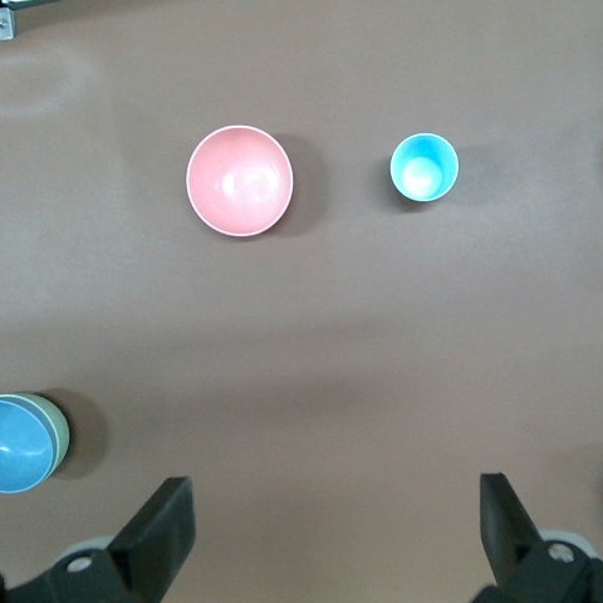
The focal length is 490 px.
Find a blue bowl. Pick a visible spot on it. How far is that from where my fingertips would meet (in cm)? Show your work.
Where the fingertips would meet: at (339, 480), depth ≈ 16.4 cm
Blue bowl: at (11, 445), depth ≈ 67.3 cm
Ahead = object depth − fingertip depth = 67.3 − 16.4 = 50.9 cm
Right of the fingertips ≈ -49.2 cm
Down from the fingertips ≈ 13.9 cm
Distance = √(ahead² + right² + down²) = √(50.9² + (-49.2)² + 13.9²) = 72.1 cm
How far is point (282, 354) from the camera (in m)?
0.669
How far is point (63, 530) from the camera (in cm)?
72.7
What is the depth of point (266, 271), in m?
0.659
